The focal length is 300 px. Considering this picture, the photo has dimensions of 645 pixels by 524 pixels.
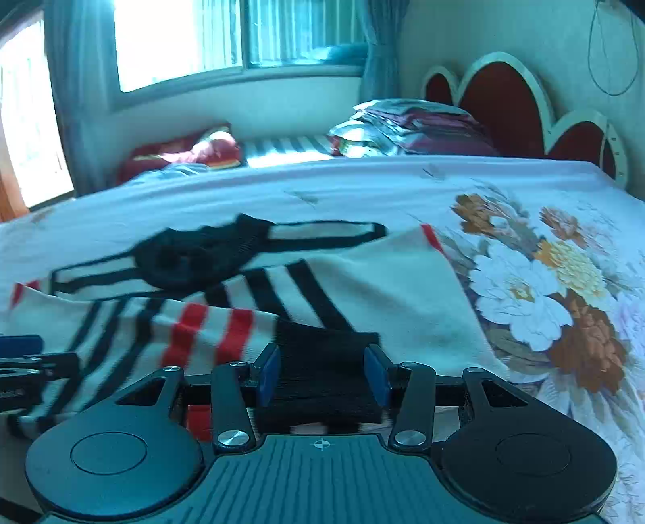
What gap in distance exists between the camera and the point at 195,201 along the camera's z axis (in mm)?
394

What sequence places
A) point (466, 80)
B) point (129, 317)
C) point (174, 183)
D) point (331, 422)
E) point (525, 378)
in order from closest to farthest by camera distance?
point (331, 422) → point (525, 378) → point (129, 317) → point (174, 183) → point (466, 80)

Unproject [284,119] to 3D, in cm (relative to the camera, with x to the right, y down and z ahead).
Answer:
(-23.8, -97.6, 165.8)

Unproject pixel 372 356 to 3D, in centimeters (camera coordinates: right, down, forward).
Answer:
(1.9, 3.1, 11.5)

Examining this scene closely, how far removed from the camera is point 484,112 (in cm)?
119.1

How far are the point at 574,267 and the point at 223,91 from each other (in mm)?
1843

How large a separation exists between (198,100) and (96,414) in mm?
1895

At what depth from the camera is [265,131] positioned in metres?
1.670

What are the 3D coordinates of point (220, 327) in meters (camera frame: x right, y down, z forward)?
(-0.075, 0.036, 0.211)

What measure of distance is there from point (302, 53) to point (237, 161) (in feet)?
3.234

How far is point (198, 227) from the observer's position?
1.125 ft

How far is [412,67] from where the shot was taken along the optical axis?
1.540 metres

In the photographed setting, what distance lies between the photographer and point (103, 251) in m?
0.307

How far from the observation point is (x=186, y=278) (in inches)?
10.52

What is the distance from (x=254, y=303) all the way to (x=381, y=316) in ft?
0.331

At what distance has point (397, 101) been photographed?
3.615 feet

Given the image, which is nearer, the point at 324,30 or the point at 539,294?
the point at 539,294

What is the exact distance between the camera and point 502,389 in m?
0.071

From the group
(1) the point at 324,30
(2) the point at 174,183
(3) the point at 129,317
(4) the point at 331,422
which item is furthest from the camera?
(1) the point at 324,30

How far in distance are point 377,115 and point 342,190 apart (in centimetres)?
92.1

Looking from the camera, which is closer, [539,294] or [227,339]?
[227,339]

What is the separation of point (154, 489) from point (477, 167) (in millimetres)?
612

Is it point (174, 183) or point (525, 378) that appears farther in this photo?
point (174, 183)
